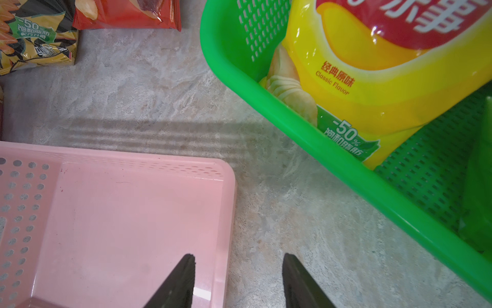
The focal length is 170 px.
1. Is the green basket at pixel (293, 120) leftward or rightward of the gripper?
right
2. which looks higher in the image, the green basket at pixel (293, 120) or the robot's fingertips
the green basket at pixel (293, 120)
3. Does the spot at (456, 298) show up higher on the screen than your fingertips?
no
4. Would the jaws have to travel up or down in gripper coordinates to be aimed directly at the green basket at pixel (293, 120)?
up
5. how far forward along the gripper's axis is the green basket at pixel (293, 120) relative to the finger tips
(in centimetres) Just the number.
6.6
